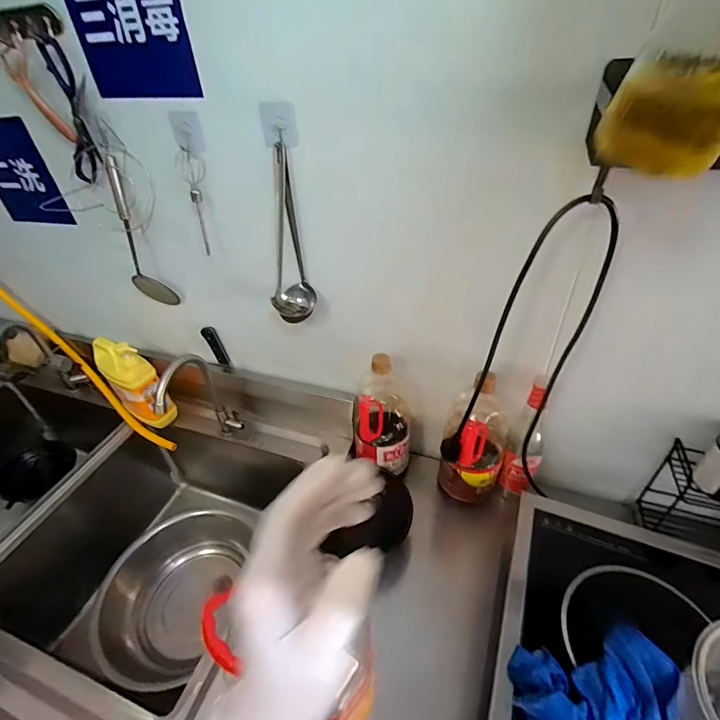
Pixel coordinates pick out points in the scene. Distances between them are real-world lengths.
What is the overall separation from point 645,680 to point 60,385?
1434 mm

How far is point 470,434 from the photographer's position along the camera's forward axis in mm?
693

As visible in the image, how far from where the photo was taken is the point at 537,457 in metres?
0.734

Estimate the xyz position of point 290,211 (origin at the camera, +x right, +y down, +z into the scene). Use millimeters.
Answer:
(-112, -242, 649)

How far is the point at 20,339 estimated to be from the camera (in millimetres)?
1099

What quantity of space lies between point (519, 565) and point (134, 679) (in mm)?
894

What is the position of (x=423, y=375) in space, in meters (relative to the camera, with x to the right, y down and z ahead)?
(0.136, 0.033, 0.853)

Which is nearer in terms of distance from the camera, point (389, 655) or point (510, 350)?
point (510, 350)

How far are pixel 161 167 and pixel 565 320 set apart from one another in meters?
0.730

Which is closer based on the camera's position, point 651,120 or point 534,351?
point 651,120

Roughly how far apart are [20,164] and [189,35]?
53.3 cm

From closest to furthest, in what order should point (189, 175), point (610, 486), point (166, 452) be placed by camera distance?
point (189, 175) → point (610, 486) → point (166, 452)

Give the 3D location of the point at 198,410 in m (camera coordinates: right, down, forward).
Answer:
(-0.419, 0.132, 1.035)

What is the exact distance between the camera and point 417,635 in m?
0.790

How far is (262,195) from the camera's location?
0.794m

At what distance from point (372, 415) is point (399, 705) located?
544mm

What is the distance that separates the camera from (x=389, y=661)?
0.766 m

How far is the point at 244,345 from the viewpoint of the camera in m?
0.949

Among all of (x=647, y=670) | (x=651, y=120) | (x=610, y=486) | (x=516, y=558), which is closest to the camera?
(x=651, y=120)

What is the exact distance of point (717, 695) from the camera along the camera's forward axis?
1.580 feet

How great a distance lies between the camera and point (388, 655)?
766mm

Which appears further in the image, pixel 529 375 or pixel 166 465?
pixel 166 465

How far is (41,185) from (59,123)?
0.718 ft
